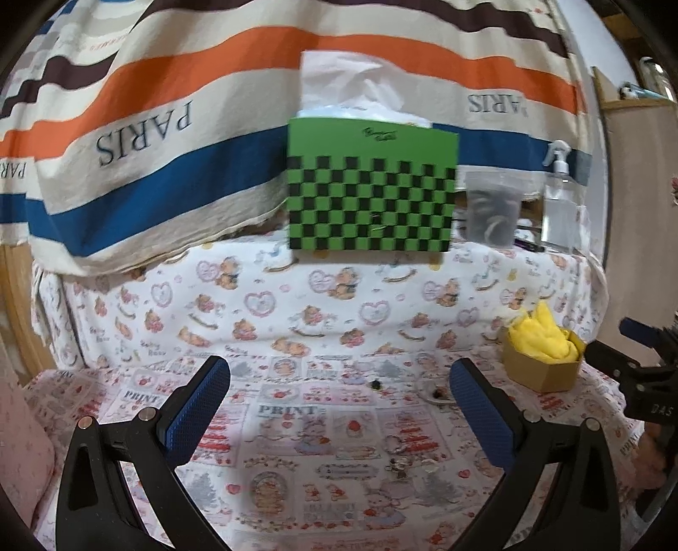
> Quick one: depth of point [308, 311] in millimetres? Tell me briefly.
294 millimetres, roughly.
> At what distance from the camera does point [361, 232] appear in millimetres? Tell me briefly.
Close to 253 millimetres.
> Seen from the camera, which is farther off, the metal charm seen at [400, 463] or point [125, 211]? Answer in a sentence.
I'd go with point [125, 211].
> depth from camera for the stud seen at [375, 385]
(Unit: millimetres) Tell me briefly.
Depth: 263 millimetres.
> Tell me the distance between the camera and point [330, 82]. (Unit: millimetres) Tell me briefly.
248 millimetres.
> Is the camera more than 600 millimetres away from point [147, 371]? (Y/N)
N
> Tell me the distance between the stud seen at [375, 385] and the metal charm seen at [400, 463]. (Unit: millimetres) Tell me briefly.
Roughly 104 millimetres in a straight line.
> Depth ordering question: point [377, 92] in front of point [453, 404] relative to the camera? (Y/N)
N
